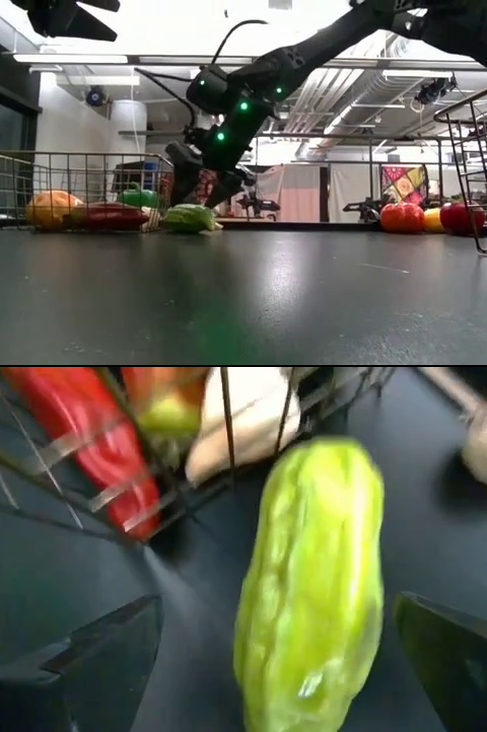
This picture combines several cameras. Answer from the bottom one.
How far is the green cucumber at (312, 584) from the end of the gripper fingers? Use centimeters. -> 1.3 cm
